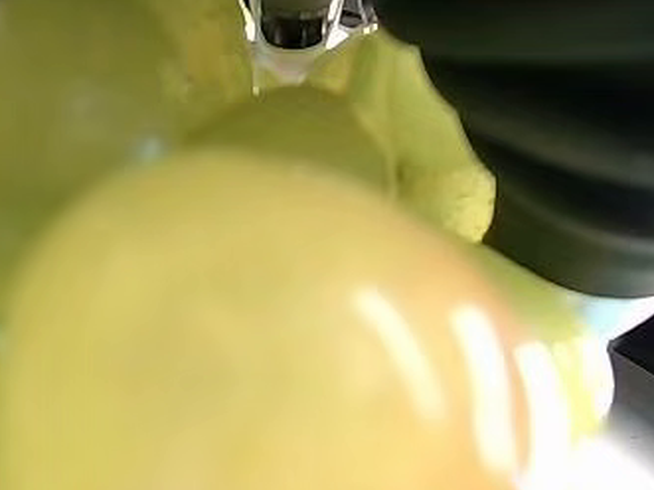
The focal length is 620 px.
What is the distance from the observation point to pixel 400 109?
127 mm

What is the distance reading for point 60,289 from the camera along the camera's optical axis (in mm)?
120

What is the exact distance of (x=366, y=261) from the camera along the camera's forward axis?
0.419ft

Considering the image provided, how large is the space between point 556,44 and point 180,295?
0.081 meters

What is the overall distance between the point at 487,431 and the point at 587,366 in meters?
0.018

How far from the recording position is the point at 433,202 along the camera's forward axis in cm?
12.1

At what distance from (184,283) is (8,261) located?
35mm

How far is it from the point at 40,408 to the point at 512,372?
88 mm

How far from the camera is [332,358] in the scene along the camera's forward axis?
0.121 meters

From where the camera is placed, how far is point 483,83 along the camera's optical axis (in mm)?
73

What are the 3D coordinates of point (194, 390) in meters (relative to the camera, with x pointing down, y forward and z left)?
(0.029, 0.119, 0.027)

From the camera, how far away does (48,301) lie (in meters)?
0.119

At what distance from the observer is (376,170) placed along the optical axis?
0.388 feet

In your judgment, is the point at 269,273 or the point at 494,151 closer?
the point at 494,151

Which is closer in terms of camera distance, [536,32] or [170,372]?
[536,32]

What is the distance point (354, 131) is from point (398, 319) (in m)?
0.037

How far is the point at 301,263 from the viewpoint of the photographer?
0.125 m

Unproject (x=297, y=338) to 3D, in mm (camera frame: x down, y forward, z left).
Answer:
(18, 122, 6)

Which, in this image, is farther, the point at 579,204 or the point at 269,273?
the point at 269,273

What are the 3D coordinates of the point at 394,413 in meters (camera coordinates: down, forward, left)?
(0.033, 0.120, -0.013)
